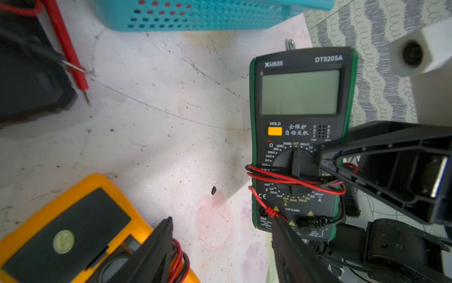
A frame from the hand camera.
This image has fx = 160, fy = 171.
Prompt: If the camera pans left, will the green meter located at (302, 81) drift toward the middle of the frame?
Response: No.

Prompt: From the camera's view, which way would the green meter located at (302, 81) have to be slid to move it away from the gripper, right or left?
Response: Right.

Prompt: To close the sideways distance to the orange multimeter located at (90, 229), should the arm shift left or right as seen by the wrist camera?
Response: Left.

Prompt: If you had to point to where the orange multimeter located at (90, 229) isn't, would you point left or right of centre?
Response: Right.

